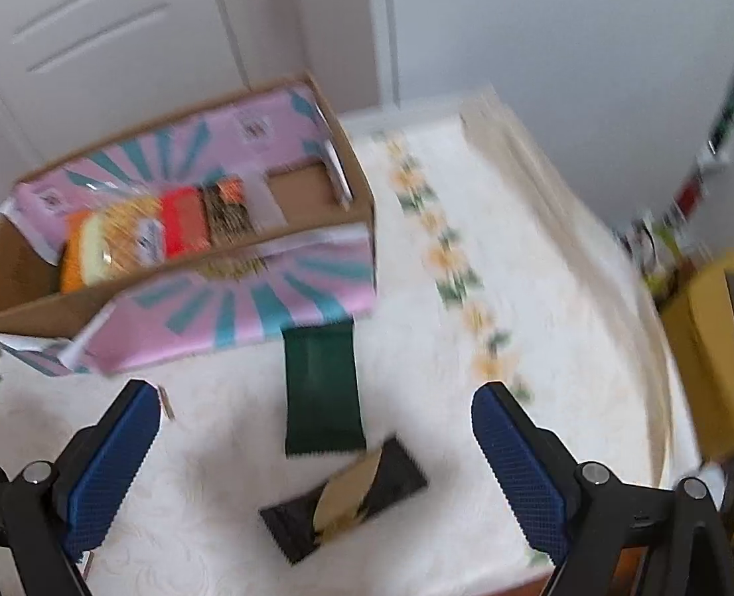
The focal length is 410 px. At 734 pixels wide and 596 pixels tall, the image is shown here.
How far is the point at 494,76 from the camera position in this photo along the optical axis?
408 mm

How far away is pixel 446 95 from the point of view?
16.32 inches

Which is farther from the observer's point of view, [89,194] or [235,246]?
[89,194]

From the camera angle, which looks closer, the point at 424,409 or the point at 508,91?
the point at 424,409

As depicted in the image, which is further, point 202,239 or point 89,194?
point 89,194

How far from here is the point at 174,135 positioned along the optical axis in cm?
30.7

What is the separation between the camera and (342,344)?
28.6 cm

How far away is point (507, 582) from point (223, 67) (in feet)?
4.167

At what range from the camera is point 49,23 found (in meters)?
0.659

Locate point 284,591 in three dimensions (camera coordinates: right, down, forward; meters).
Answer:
(-0.044, 0.185, 0.204)

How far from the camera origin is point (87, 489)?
6.1 cm

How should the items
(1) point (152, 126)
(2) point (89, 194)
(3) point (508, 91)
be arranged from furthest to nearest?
(3) point (508, 91)
(2) point (89, 194)
(1) point (152, 126)

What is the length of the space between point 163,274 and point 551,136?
54.1cm

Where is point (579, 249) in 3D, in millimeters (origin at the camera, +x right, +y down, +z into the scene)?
(172, -36, 294)

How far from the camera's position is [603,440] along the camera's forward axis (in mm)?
240

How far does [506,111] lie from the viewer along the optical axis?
33.7 cm

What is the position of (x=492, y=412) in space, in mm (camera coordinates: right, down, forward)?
(34, 30, 102)

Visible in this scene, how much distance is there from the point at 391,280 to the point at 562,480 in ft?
0.836

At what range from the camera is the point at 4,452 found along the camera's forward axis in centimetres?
24.3

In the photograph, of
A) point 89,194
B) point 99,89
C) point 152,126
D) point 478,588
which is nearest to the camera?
point 478,588

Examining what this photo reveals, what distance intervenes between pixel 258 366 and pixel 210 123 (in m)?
0.209

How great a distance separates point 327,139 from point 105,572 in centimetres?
37.1

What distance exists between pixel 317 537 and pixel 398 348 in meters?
0.141
